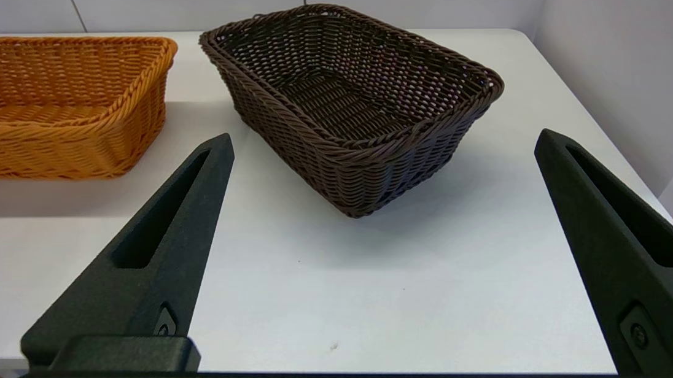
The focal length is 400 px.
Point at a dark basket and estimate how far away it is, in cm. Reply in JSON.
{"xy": [334, 165], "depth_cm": 31.4}
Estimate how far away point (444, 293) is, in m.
0.301
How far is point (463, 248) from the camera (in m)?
0.334
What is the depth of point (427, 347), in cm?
27.0
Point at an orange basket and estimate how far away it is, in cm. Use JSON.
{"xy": [57, 96], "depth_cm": 51.3}
